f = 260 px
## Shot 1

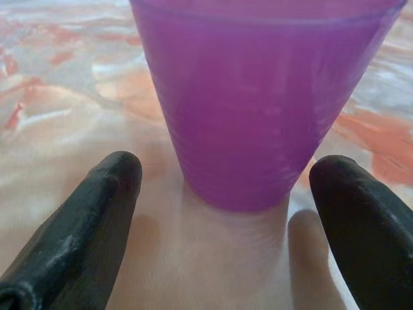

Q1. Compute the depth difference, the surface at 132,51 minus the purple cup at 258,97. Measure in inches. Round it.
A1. 7 inches

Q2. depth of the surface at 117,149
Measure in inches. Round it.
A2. 6 inches

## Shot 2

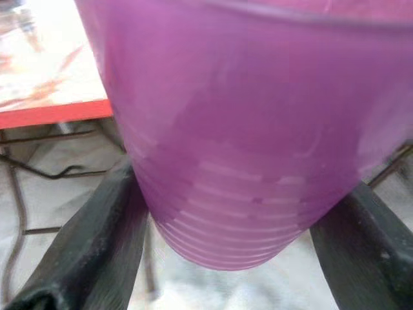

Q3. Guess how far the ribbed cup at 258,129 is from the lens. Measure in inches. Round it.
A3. 2 inches

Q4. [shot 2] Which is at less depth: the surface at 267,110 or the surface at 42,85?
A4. the surface at 267,110

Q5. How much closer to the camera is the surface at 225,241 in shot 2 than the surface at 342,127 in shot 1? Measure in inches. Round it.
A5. 3 inches

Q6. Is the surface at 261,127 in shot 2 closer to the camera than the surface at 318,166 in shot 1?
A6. yes

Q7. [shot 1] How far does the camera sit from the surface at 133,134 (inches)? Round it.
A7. 6 inches

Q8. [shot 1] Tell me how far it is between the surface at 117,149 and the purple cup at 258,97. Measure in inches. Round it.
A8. 4 inches

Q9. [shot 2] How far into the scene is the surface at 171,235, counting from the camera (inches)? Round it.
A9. 3 inches

